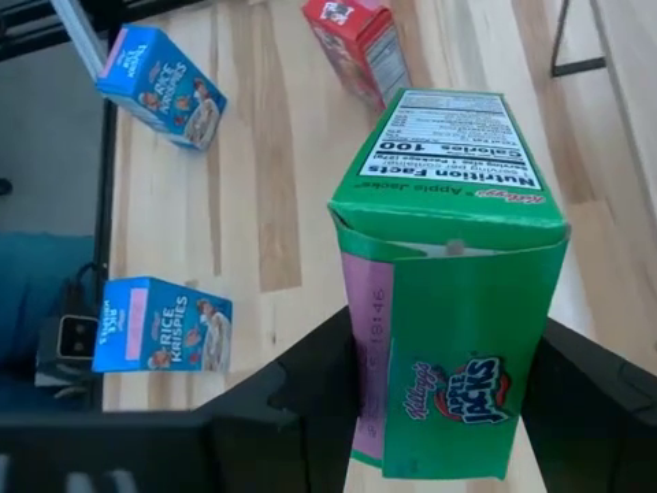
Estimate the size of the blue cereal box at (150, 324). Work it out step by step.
Actual size ≈ 12.1 cm
Edge pixels: (99, 324), (230, 324)
Apparent size = 230 − 99 = 131 px
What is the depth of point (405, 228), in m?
0.076
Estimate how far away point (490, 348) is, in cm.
8.5
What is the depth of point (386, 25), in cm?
37.7
